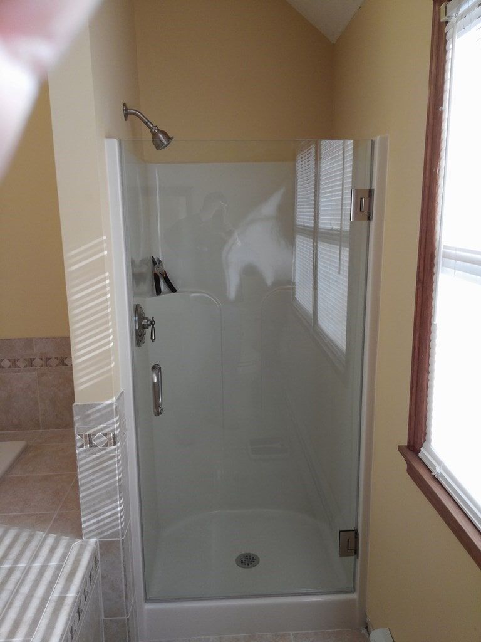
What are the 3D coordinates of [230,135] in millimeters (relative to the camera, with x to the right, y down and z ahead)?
(-50, -960, 2627)

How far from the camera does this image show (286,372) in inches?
87.3

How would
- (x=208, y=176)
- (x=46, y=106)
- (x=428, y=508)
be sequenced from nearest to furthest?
(x=428, y=508) → (x=208, y=176) → (x=46, y=106)

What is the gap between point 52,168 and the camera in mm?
2445

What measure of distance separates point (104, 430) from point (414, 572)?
1.04 m

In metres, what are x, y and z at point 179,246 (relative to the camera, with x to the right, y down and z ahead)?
(-0.25, -0.30, 2.05)

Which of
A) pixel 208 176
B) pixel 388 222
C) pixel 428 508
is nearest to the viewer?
pixel 428 508

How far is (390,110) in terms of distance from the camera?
163 cm

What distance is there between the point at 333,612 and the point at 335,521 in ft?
1.09

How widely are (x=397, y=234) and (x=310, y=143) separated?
52 centimetres

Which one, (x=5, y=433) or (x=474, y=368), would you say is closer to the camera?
(x=474, y=368)

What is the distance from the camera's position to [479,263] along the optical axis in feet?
3.62

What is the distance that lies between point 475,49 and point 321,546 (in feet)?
6.09

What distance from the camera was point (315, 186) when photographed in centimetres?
193

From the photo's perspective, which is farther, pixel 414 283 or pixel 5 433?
pixel 5 433

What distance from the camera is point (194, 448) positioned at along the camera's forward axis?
7.47ft

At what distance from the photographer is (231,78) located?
258 centimetres

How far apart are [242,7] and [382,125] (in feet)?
4.21

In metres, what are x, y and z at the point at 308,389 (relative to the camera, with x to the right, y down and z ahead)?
(0.29, 0.29, 2.17)

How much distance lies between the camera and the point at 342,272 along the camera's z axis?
1.92m

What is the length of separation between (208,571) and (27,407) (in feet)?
4.15

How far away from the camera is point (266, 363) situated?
2227mm
